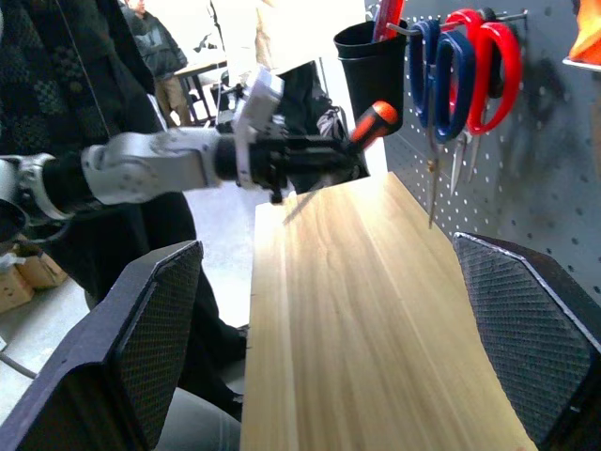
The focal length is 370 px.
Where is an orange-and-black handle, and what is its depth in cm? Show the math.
Location: (380, 117)
Edge pixels: (362, 116), (382, 136)
Apparent size = sqrt((382 - 362)^2 + (136 - 116)^2) = 28 px
True size: about 2.8 cm
Distance from the camera = focal length * true size / apparent size = 370 * 2.8 / 28 = 37.0 cm
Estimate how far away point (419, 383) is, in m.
0.342
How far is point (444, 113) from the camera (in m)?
0.279
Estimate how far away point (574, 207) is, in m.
0.268
